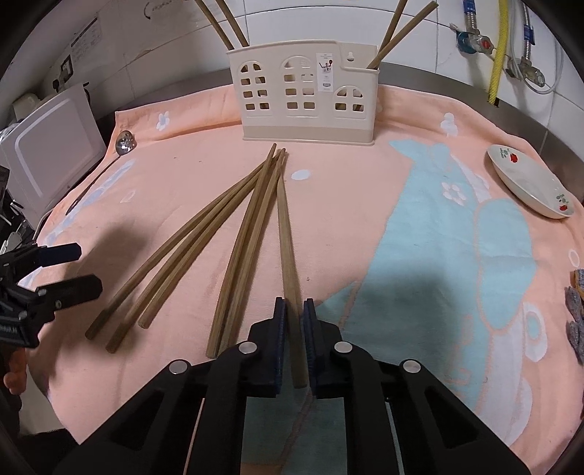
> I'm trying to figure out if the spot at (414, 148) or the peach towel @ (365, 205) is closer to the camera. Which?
It looks like the peach towel @ (365, 205) is nearer.
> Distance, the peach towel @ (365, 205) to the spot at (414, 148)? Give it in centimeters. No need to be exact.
Estimated: 17 centimeters.
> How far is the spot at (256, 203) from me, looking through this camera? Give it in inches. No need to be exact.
8 inches or so.
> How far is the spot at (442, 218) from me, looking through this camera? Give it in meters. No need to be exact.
Roughly 0.17 meters.
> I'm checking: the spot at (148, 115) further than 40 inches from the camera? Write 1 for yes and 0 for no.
0
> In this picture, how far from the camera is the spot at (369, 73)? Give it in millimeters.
About 189 millimeters from the camera.
